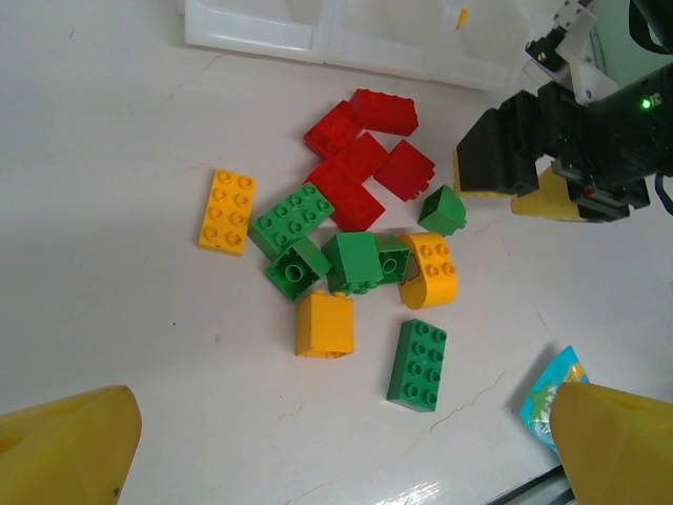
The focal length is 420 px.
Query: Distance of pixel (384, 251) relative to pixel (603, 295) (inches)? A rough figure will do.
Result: 12
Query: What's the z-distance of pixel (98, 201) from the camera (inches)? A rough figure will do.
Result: 11
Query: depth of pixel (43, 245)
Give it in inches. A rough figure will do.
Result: 10
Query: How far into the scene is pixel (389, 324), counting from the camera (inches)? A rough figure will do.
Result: 13
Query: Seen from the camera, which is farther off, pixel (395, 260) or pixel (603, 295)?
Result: pixel (603, 295)
